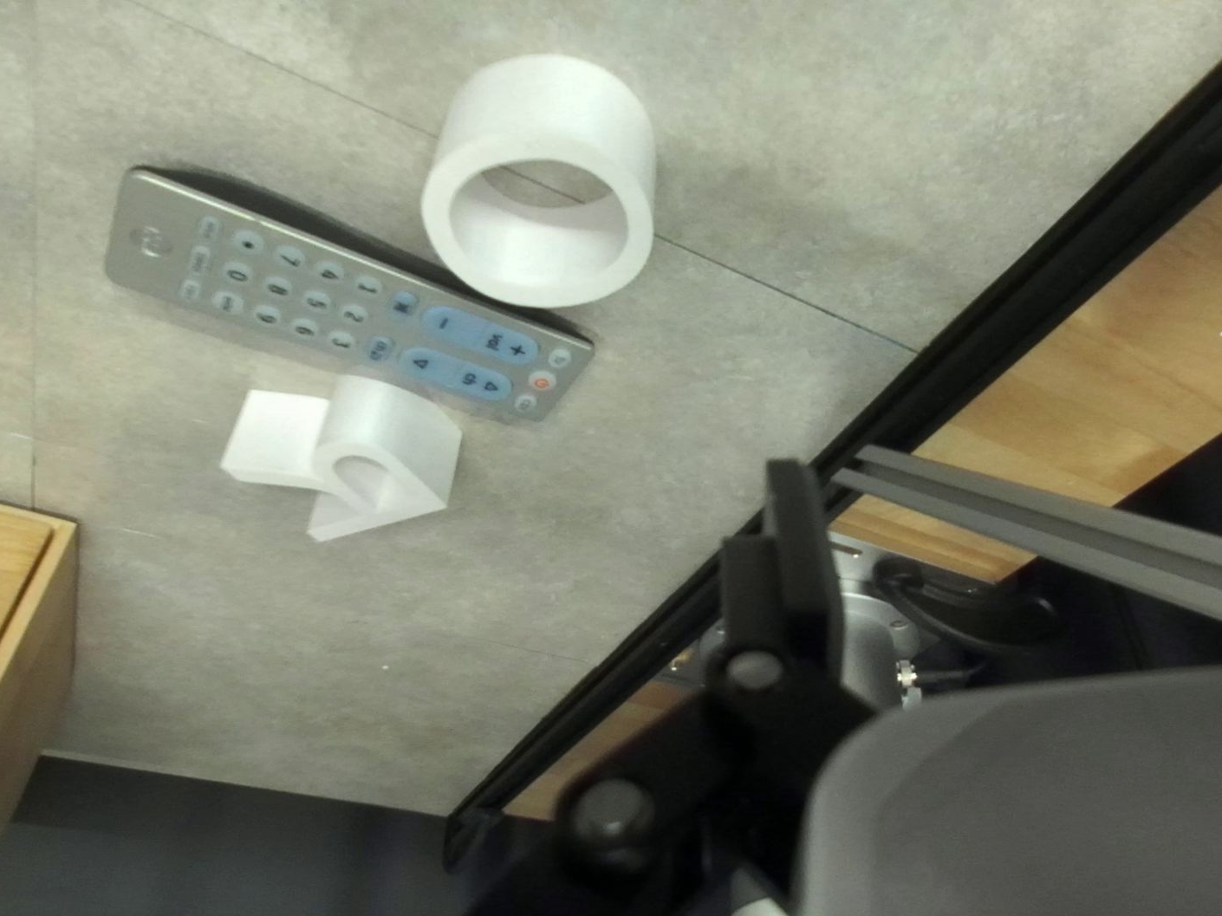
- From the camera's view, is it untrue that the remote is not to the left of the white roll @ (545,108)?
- Yes
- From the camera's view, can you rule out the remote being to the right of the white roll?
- Yes
